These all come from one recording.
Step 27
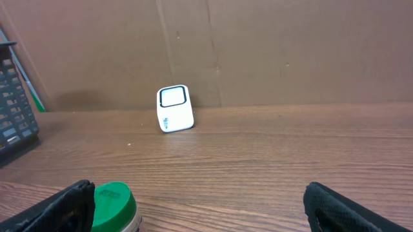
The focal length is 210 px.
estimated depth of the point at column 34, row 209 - 6.6 centimetres
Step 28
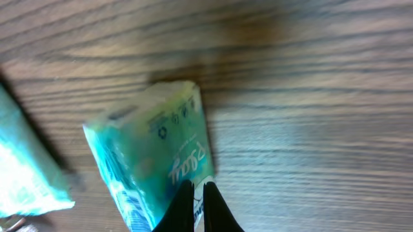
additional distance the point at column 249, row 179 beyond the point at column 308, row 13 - 4.7 centimetres
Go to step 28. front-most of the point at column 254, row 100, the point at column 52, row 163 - The point at column 254, row 100
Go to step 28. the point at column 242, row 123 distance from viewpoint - 12.1 centimetres
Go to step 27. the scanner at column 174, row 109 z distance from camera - 53.6 centimetres
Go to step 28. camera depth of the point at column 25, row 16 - 11.5 centimetres
